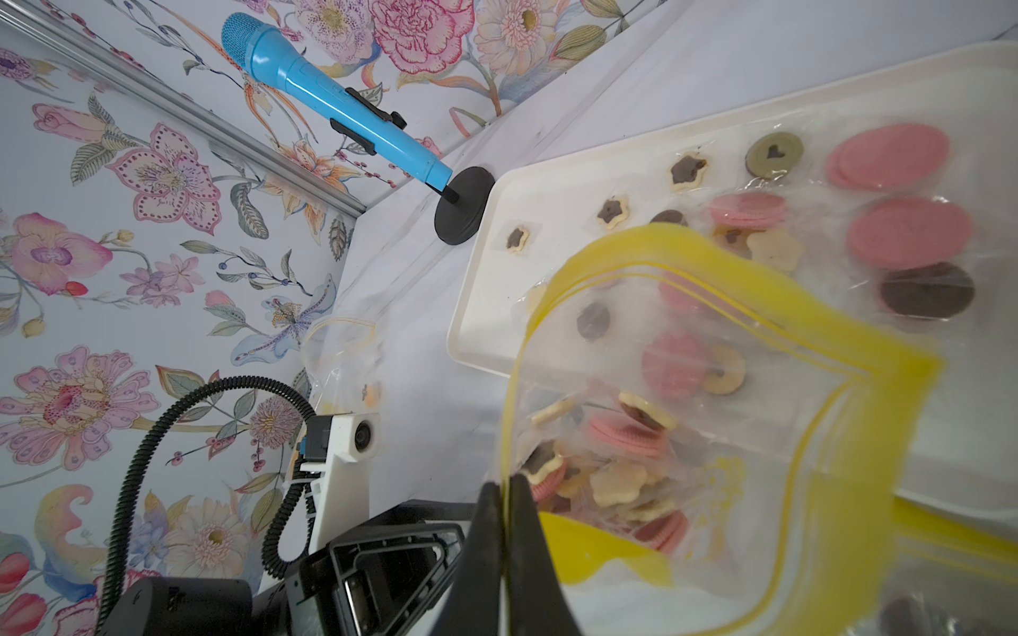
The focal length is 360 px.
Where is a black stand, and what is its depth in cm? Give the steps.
Position in the image: (464, 195)
Endpoints: (447, 244), (474, 166)
Apparent span = √((474 − 447)² + (244 − 166)²) = 83 px
Physical span ≈ 11.1 cm
Distance from the camera = focal length × physical span ÷ apparent span = 360 × 11.1 ÷ 83 = 48.1 cm
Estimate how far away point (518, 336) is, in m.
0.360
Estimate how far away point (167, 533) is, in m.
0.542
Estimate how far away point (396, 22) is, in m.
0.466
